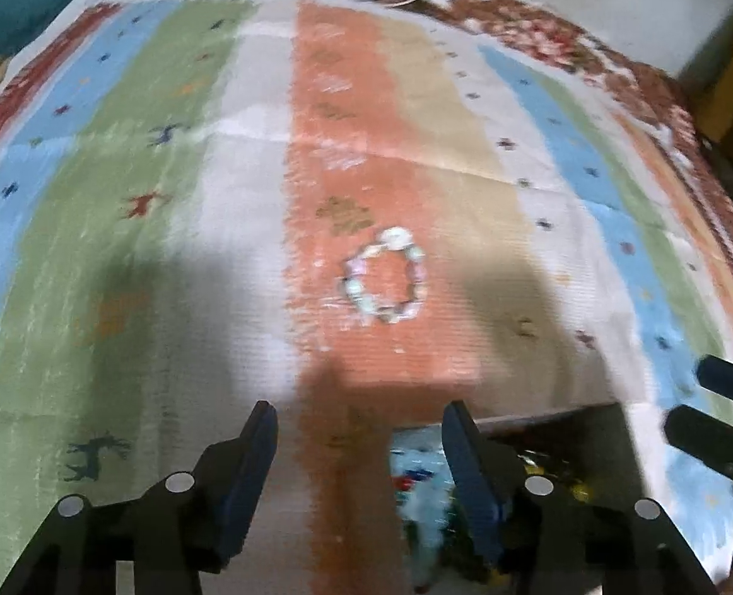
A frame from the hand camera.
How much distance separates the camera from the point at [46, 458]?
About 129 millimetres.

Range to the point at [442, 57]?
About 486 millimetres.

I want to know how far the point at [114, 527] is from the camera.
About 59 millimetres.

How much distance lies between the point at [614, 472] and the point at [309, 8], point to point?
About 650 millimetres.

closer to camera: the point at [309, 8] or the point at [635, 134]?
The point at [309, 8].

